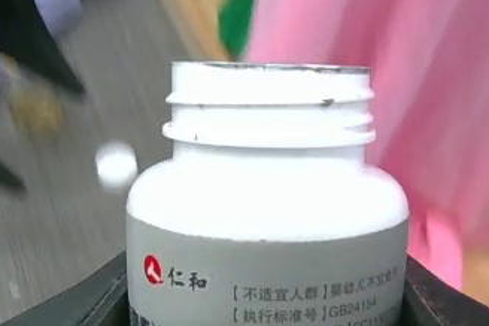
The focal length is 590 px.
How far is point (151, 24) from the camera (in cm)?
69.1
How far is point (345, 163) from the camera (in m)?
0.093
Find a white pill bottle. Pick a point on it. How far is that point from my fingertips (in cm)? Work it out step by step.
Where the fingertips would meet: pixel (266, 251), depth: about 14.9 cm
White pill bottle: pixel (269, 234), depth: about 8.4 cm
Ahead = object depth - fingertip depth = 8.4 - 14.9 = -6.5 cm
Right of the fingertips: about 0.1 cm
Down from the fingertips: about -1.0 cm
Total distance = sqrt(ahead^2 + right^2 + down^2) = sqrt((-6.5)^2 + 0.1^2 + (-1.0)^2) = 6.6 cm
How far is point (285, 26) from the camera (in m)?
0.272
